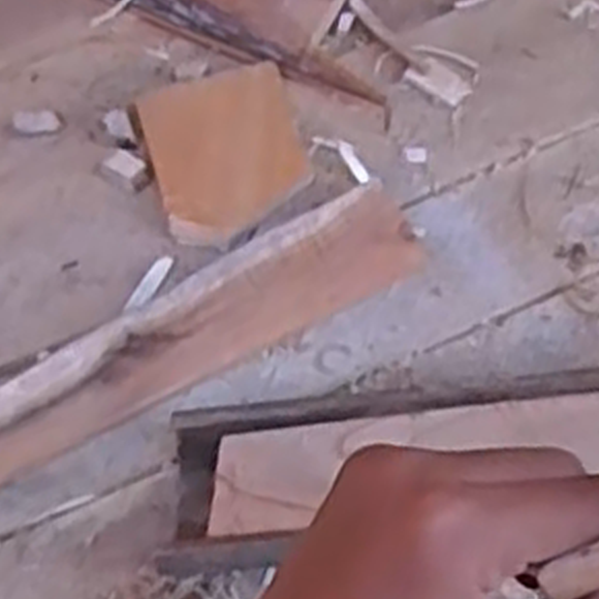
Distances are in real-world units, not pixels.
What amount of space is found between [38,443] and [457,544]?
397mm

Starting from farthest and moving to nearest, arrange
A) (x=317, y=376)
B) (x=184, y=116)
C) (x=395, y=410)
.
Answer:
(x=184, y=116) → (x=317, y=376) → (x=395, y=410)

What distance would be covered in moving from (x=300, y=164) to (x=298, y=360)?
13.0 cm

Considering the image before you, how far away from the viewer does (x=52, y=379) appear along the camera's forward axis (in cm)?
64.5

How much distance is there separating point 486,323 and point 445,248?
0.05m

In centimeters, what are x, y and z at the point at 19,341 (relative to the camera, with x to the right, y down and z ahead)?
(-16.6, 2.5, 69.0)

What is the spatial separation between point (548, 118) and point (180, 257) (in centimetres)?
25.1

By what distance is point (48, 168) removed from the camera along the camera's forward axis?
74.3 centimetres

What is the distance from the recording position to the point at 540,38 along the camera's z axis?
2.549 feet

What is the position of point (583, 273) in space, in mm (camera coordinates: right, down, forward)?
(169, -15, 699)

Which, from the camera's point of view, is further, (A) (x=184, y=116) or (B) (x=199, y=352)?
(A) (x=184, y=116)

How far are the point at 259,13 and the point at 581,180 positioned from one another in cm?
23.6

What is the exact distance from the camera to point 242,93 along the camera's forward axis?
2.454 ft

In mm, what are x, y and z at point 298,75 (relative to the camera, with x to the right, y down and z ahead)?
(-1, -145, 755)

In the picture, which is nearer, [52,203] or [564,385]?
[564,385]

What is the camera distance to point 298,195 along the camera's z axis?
0.72 m

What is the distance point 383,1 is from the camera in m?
0.80

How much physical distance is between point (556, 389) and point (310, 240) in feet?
0.55

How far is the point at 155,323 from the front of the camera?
661 millimetres

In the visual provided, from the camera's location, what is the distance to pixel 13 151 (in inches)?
29.46

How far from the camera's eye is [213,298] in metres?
0.67

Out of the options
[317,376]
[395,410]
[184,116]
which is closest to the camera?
[395,410]

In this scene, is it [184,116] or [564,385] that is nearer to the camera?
[564,385]
